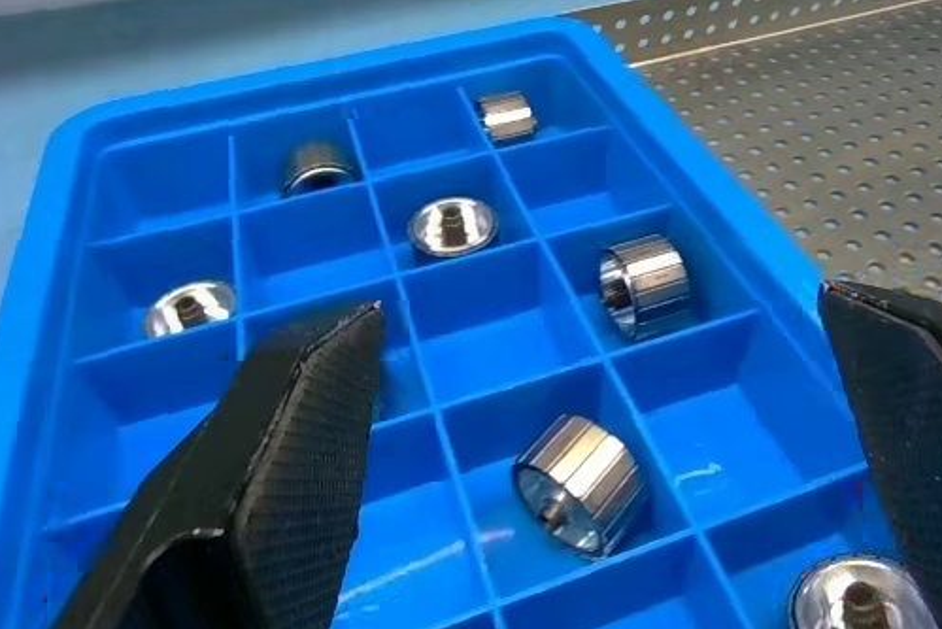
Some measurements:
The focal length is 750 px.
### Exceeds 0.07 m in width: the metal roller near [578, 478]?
No.

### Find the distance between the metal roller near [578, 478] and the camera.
The metal roller near [578, 478] has a depth from the camera of 19.5 cm.

